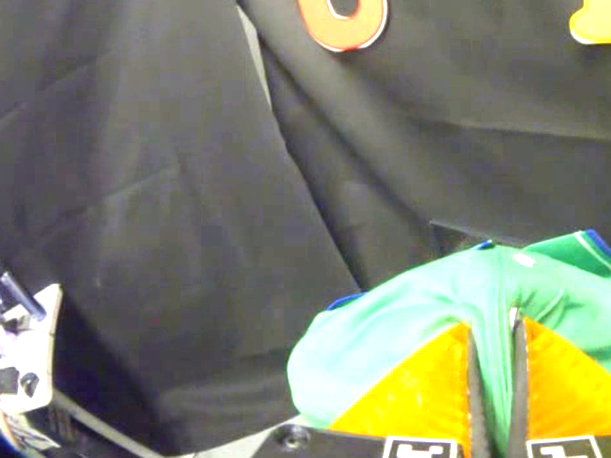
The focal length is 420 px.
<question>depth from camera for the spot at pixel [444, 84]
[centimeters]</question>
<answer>about 67.6cm</answer>
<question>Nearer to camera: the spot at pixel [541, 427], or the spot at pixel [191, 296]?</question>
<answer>the spot at pixel [541, 427]</answer>
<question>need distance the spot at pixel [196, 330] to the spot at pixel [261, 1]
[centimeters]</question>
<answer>about 88.4cm</answer>
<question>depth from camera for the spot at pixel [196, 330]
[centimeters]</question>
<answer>about 101.2cm</answer>
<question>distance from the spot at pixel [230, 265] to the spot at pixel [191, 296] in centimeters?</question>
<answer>about 13.3cm</answer>
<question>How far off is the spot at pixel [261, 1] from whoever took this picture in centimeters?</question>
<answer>about 89.2cm</answer>
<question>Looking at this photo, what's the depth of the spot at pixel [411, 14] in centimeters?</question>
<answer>about 64.1cm</answer>
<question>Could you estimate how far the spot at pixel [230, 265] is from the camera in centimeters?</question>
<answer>about 102.0cm</answer>
